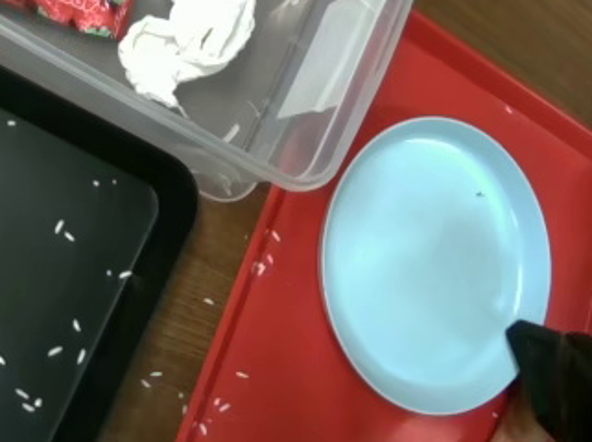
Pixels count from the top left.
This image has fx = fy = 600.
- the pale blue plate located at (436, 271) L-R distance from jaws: Right 4.4 in.
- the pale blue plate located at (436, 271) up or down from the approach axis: Down.
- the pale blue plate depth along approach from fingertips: 9.9 in.
